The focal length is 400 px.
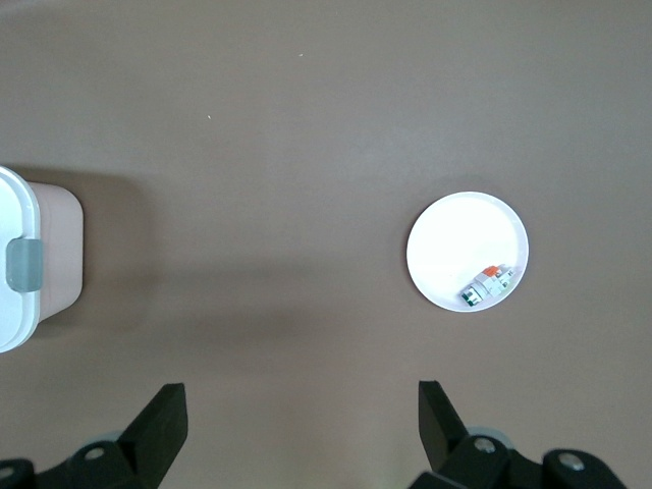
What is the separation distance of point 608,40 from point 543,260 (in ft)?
1.10

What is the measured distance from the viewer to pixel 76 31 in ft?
1.95

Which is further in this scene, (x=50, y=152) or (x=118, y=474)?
(x=50, y=152)

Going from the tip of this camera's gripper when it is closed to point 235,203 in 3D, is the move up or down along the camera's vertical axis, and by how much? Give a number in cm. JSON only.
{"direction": "up", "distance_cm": 12.7}

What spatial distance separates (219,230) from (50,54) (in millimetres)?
371

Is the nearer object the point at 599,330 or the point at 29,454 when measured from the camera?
the point at 599,330

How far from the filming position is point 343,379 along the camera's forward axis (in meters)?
0.64

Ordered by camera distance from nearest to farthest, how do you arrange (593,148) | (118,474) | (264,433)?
(118,474)
(593,148)
(264,433)

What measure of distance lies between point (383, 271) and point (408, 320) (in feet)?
0.29

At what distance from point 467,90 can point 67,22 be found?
2.007ft

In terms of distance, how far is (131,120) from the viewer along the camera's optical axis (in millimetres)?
606

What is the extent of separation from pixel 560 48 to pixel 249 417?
753 millimetres

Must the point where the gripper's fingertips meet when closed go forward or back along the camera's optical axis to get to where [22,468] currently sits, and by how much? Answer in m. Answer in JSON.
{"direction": "back", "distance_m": 0.066}

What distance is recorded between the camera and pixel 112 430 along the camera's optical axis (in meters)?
0.66

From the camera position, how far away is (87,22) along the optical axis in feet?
1.94

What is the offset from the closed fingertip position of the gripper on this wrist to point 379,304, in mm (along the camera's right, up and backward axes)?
(92, -32, -463)

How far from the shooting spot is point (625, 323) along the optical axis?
2.033 ft

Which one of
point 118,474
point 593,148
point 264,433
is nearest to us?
point 118,474

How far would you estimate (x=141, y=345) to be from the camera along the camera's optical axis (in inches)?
25.38

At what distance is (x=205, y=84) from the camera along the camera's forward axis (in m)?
0.60

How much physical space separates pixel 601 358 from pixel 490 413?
197 mm

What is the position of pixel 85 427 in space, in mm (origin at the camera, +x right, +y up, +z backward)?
(-414, -308, -663)

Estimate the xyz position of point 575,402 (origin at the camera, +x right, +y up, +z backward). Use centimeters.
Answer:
(40.2, -25.6, -63.7)

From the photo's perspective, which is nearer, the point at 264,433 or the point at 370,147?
the point at 370,147

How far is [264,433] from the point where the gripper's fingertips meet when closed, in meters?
0.56

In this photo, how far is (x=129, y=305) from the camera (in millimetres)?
638

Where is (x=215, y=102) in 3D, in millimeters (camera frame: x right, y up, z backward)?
(-172, 219, -599)
